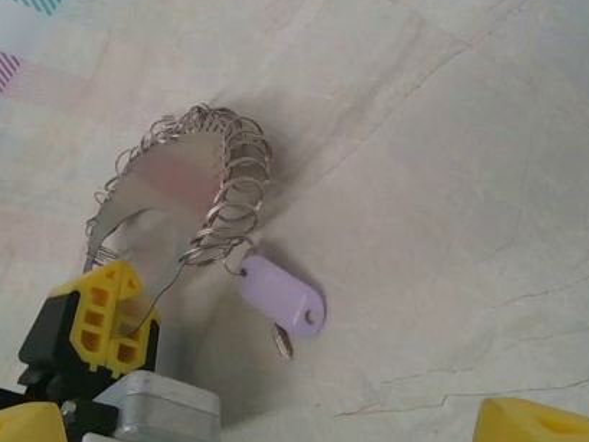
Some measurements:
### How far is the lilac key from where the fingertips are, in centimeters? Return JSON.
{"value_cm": 15.1}

